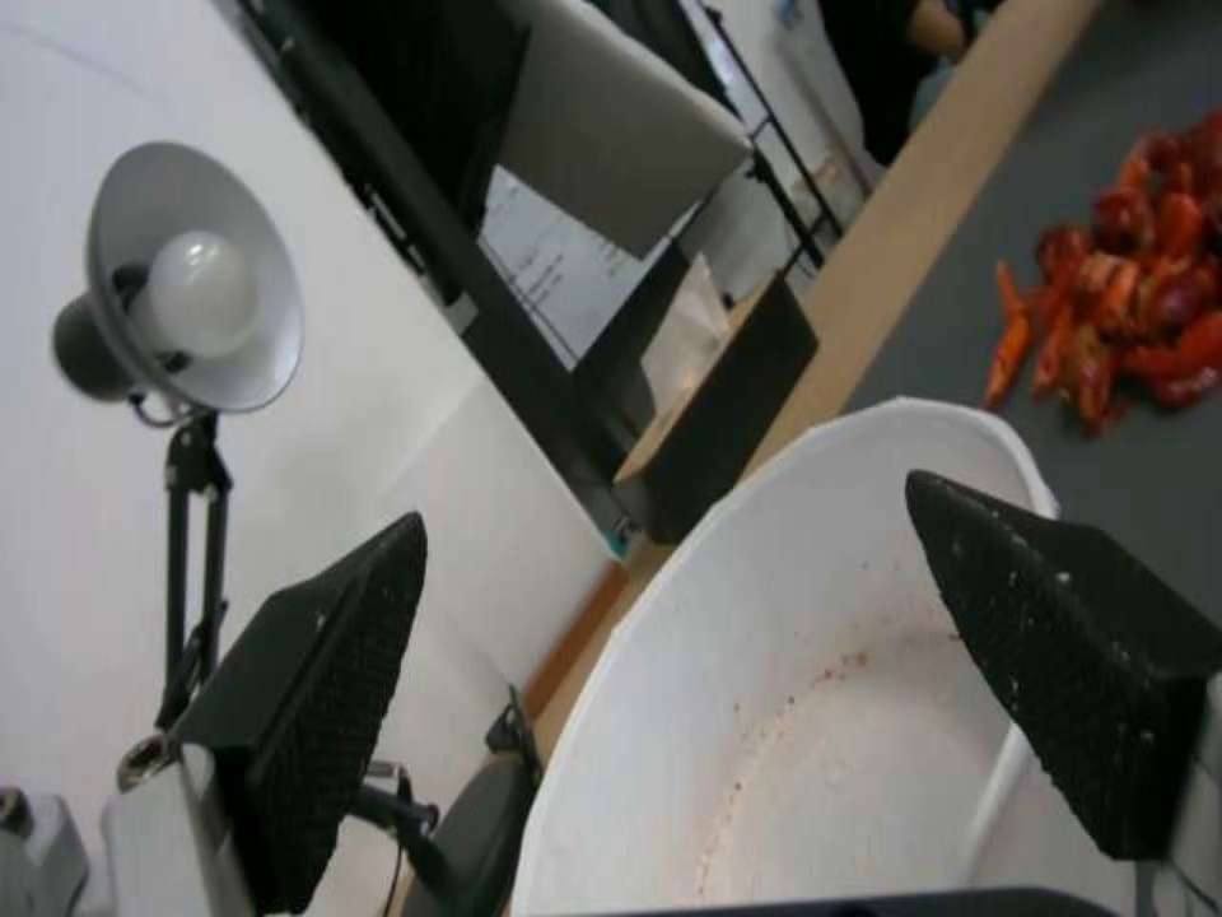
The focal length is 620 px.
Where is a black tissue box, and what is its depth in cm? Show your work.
Position in the image: (719, 406)
Endpoints: (695, 386), (763, 436)
Span in the image = sqrt((763 - 695)^2 + (436 - 386)^2) = 84 px
Real span: about 8.3 cm
Distance = focal length * real span / span in the image = 620 * 8.3 / 84 = 61.3 cm
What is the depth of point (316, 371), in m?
0.664
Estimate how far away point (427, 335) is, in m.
0.687
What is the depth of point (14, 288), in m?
0.610
